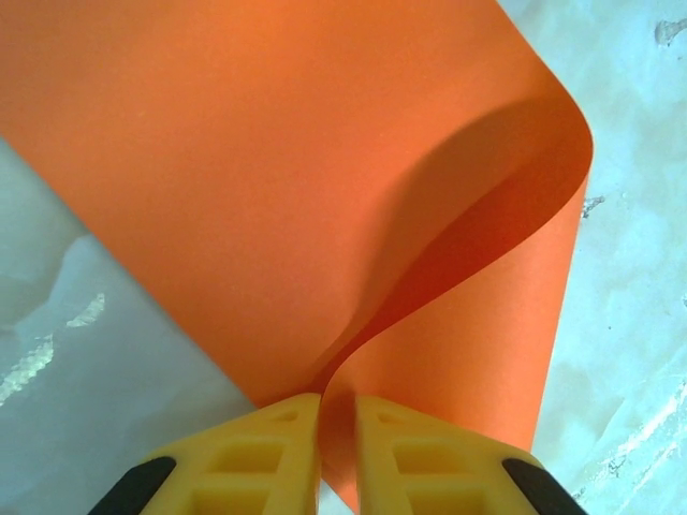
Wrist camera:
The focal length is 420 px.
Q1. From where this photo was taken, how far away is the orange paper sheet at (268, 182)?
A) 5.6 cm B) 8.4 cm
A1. B

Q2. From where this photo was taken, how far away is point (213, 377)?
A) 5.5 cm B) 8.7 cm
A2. B

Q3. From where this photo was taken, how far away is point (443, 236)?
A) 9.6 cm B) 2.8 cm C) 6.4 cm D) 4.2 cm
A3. A

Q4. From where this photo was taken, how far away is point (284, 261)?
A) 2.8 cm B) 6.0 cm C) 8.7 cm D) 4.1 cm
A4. C

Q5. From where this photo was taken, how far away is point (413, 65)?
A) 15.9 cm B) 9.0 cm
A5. B

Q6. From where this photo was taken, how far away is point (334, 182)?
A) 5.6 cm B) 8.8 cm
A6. B

